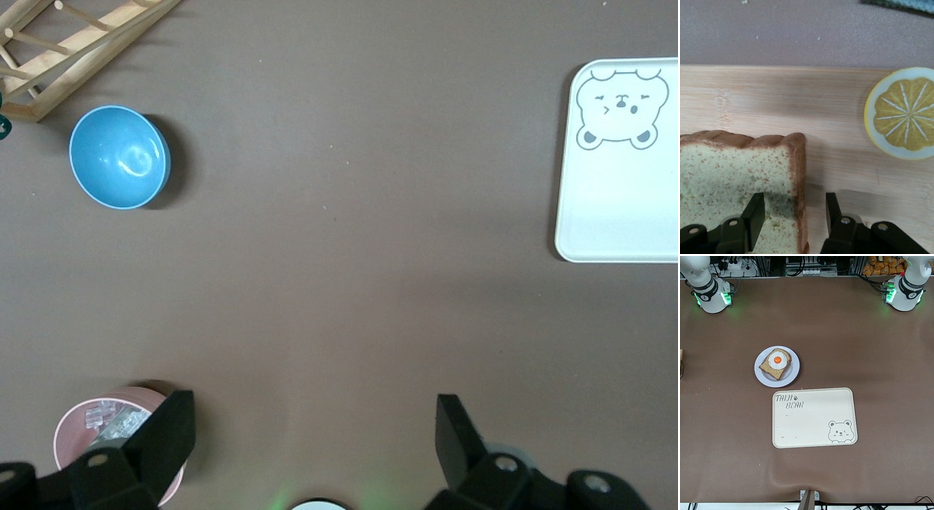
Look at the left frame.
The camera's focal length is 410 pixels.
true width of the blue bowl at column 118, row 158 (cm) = 13.7
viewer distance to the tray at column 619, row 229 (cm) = 57.4
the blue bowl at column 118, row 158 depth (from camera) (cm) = 57.9
